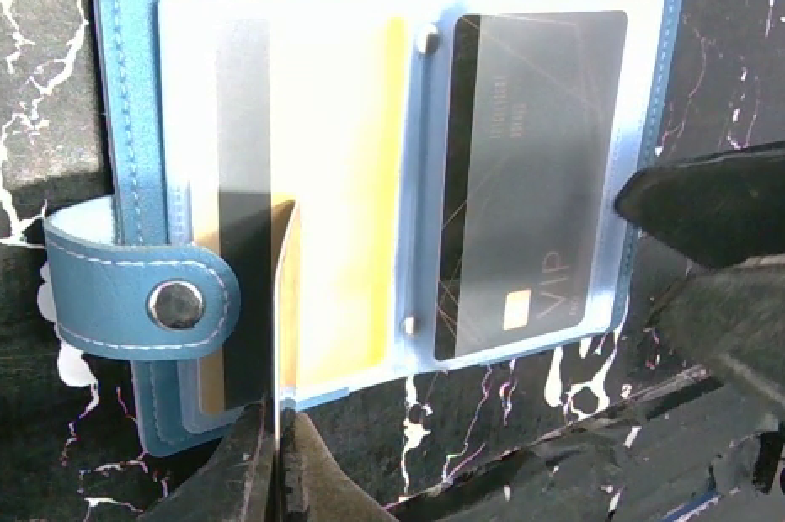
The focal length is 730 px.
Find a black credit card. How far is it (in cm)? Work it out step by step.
Position in the image: (534, 58)
Edge pixels: (519, 341), (541, 13)
Size in the image = √((541 - 519)² + (341 - 13)²) = 329 px
Real size ≈ 8.8 cm
Distance from the camera = focal length × real size / size in the image = 730 × 8.8 / 329 = 19.5 cm
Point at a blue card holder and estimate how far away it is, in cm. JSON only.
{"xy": [144, 288], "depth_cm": 12.4}
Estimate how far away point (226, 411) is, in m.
0.174
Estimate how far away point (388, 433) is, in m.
0.213
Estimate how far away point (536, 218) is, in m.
0.196
